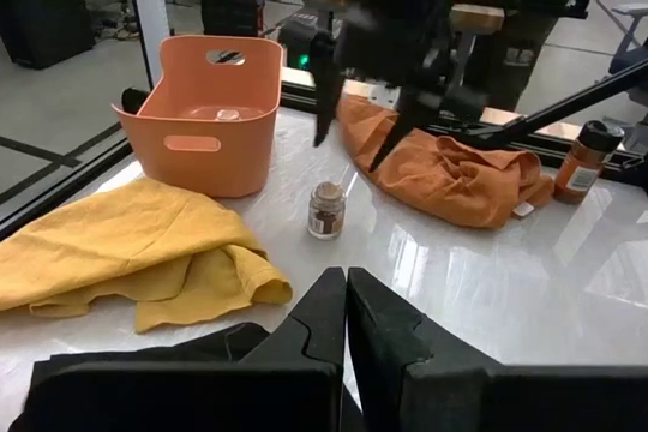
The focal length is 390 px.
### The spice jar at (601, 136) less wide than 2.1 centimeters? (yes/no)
no

